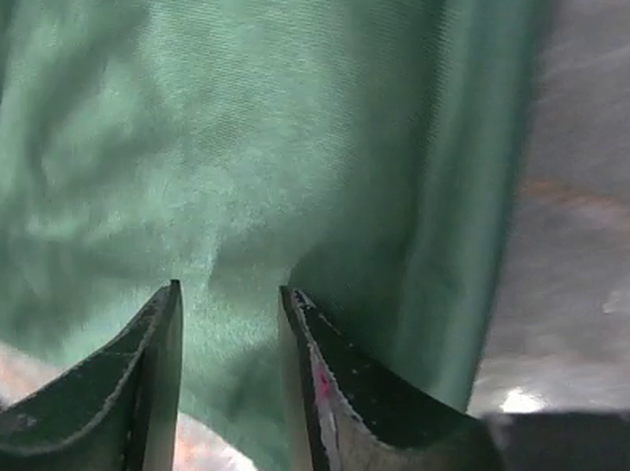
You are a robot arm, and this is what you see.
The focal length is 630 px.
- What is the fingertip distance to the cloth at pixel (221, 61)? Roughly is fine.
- 2 in
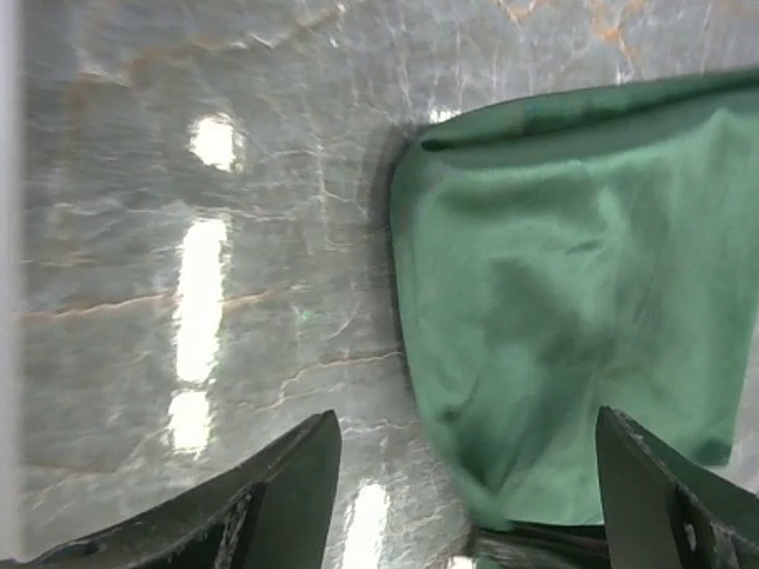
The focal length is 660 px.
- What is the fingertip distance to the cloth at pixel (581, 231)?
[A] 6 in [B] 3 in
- [A] 6 in
